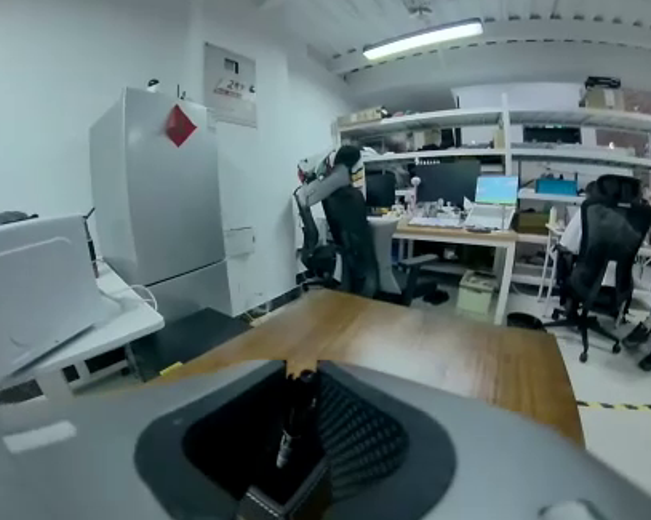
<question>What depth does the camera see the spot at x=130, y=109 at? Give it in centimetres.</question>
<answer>67.6 centimetres</answer>
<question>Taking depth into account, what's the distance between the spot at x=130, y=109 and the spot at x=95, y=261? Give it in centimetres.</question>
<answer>62.7 centimetres</answer>
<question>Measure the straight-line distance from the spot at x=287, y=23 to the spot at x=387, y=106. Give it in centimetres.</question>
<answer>213.8 centimetres</answer>
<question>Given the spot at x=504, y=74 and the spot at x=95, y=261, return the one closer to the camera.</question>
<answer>the spot at x=95, y=261</answer>
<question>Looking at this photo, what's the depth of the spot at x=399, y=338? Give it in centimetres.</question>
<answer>48.5 centimetres</answer>
